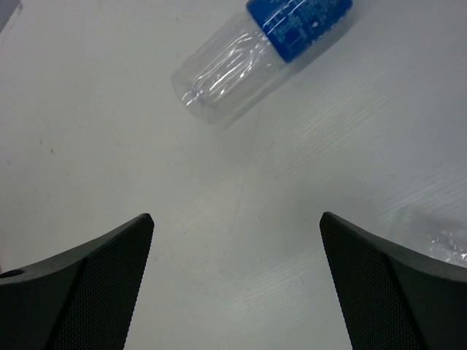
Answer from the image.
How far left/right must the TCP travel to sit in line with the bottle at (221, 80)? 1.8 centimetres to the left, roughly.
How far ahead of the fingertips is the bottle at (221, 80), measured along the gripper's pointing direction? Approximately 19.6 centimetres.
